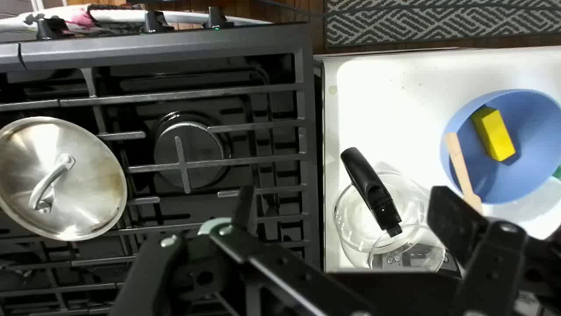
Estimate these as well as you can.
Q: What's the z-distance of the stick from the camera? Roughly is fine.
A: around 457 millimeters
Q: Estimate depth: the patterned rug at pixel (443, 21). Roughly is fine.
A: around 1259 millimeters
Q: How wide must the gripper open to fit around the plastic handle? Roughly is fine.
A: around 30 millimeters
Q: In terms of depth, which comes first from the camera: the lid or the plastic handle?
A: the plastic handle
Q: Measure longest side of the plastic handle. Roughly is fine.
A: around 132 millimeters
